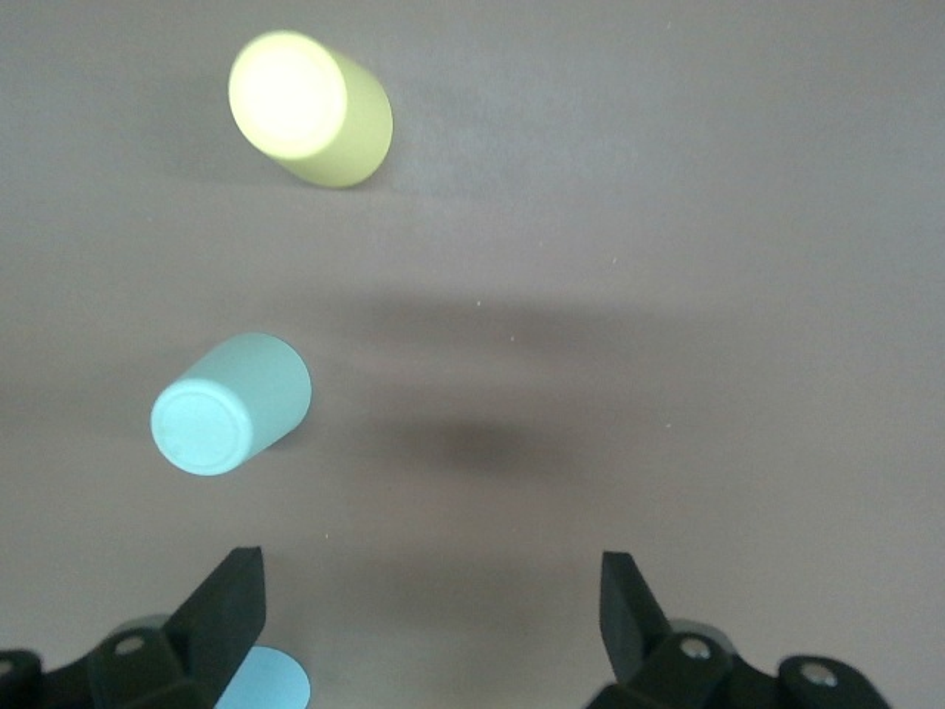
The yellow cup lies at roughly 27.1 cm from the camera.
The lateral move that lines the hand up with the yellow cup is 6.5 cm to the left.
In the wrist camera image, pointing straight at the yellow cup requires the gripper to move up.
